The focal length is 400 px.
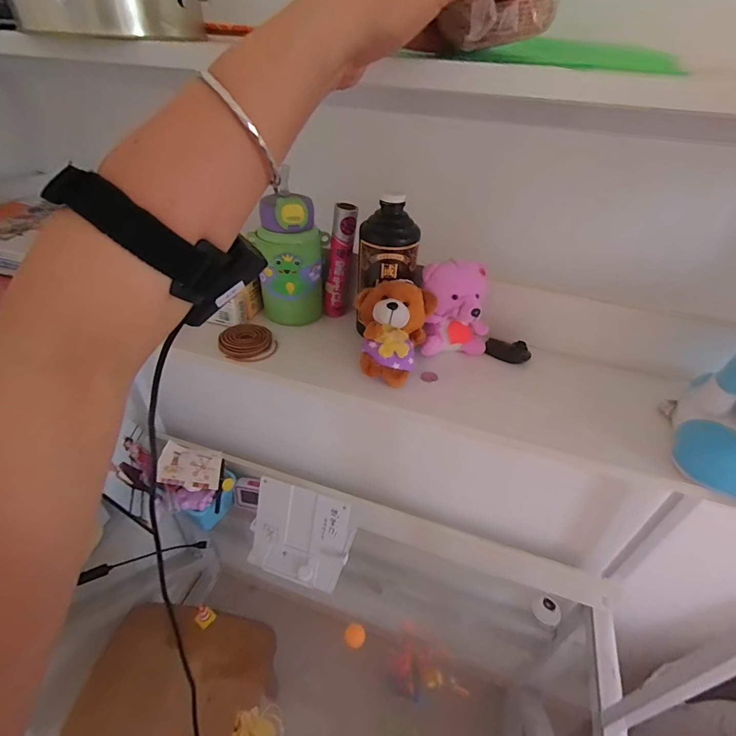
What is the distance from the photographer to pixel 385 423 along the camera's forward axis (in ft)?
2.72

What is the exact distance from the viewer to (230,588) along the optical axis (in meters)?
1.38

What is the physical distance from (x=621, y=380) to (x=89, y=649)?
125.5 centimetres

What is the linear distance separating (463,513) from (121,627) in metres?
0.87

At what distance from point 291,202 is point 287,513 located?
0.64 metres

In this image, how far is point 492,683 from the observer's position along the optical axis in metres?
1.17

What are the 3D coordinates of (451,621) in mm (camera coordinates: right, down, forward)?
(247, 747, 1190)

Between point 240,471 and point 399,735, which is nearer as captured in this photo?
point 240,471

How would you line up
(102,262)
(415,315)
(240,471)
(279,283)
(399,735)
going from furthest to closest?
(399,735) → (240,471) → (279,283) → (415,315) → (102,262)

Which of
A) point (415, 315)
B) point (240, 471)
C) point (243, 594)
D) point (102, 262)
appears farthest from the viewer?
point (243, 594)

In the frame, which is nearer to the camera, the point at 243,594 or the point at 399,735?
the point at 399,735

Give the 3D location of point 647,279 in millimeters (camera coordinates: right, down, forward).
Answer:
(364, -116, 527)

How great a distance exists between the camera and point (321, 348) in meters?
0.75

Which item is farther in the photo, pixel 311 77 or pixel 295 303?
pixel 295 303

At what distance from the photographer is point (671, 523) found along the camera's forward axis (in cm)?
66.5

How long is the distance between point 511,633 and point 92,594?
1.07 meters

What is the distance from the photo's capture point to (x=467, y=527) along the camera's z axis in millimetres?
857

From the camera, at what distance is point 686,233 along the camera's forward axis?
1.619ft

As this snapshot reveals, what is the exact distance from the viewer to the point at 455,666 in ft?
3.88

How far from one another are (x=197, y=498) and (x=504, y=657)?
94.3 centimetres

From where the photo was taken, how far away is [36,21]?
30.3cm

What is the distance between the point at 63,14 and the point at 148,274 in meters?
0.26

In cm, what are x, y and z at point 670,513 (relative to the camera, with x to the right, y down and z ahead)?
(49.8, 24.0, 66.6)
